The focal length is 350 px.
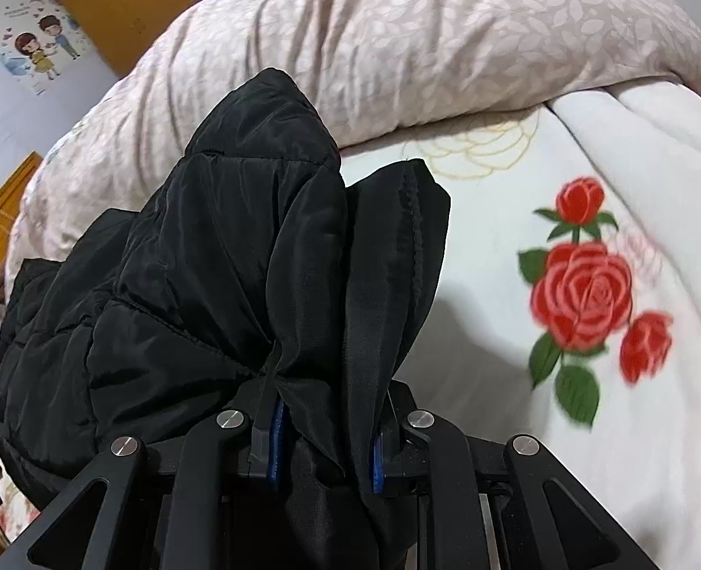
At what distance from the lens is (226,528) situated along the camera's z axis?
4.9 centimetres

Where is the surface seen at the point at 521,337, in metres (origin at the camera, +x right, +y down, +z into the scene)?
(0.125, 0.039, 0.231)

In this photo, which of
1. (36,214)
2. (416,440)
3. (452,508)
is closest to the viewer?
(452,508)

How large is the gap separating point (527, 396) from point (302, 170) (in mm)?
204

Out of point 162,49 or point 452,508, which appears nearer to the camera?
point 452,508

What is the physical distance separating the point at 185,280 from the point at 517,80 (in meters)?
0.372

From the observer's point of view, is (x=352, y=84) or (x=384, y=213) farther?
(x=352, y=84)

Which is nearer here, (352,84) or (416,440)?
(416,440)

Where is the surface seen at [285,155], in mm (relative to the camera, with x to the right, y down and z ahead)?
(-20, -41, 104)

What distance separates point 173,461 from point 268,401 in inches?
1.10

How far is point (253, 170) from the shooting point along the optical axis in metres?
0.102

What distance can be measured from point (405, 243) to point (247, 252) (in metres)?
0.045

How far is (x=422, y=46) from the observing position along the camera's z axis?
0.316 metres

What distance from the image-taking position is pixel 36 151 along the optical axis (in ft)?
3.947

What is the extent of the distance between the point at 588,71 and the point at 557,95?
5.0 centimetres

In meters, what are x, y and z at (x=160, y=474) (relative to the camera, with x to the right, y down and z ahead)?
(-0.040, 0.042, 0.060)

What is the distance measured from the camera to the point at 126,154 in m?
0.498

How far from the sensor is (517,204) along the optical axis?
290 mm

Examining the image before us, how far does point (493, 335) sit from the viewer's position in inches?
9.61

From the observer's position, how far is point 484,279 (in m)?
0.273

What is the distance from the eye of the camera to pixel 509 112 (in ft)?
1.154

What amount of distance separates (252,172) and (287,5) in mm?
462

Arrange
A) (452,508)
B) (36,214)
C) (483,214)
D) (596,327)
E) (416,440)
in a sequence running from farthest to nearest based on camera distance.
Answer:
(36,214), (483,214), (596,327), (416,440), (452,508)
